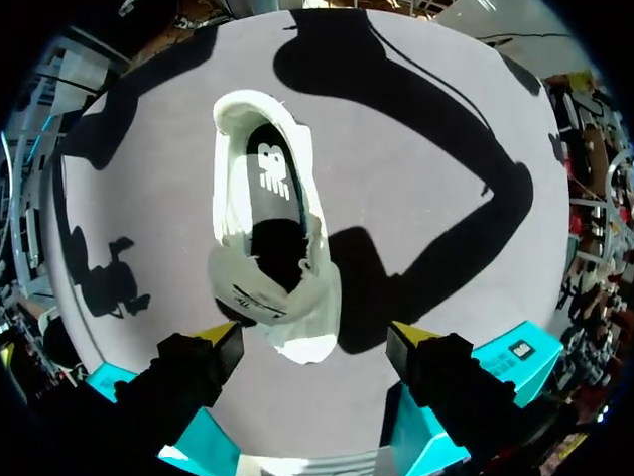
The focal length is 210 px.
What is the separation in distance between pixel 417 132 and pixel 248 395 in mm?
498

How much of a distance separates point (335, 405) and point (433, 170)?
417 mm

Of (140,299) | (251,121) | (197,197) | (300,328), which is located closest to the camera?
(251,121)

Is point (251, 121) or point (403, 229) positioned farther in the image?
point (403, 229)

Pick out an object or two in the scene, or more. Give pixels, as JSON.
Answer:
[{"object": "shoe", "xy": [267, 224]}, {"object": "black insole", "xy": [272, 189]}]

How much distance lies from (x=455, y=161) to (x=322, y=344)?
0.294m

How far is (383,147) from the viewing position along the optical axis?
0.237 meters

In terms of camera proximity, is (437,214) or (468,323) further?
(468,323)

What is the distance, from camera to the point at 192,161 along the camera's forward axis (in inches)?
9.17

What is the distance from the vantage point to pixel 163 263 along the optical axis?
0.253 metres

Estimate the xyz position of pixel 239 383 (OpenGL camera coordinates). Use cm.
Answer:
(-13.4, -25.1, -28.8)

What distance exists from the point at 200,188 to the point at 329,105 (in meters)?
0.193

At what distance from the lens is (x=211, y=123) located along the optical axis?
226 millimetres

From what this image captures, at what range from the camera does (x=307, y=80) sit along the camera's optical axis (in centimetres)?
22.0

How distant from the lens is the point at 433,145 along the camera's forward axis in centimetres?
23.7

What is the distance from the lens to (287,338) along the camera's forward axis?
0.208 m

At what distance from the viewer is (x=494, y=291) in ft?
0.900

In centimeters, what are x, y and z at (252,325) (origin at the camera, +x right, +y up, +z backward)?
(-9.0, -12.1, -27.0)
